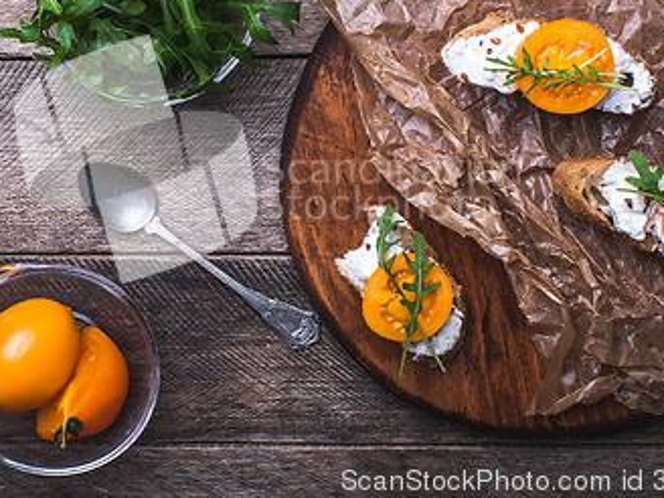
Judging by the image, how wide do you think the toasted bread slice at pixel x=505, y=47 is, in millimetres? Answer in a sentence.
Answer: Measured across, the toasted bread slice at pixel x=505, y=47 comes to 37 millimetres.
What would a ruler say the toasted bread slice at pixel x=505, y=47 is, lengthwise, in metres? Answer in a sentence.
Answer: The length of the toasted bread slice at pixel x=505, y=47 is about 0.100 metres.
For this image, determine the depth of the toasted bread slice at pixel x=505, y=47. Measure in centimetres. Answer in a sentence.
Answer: The toasted bread slice at pixel x=505, y=47 lies at roughly 37.4 centimetres from the camera.
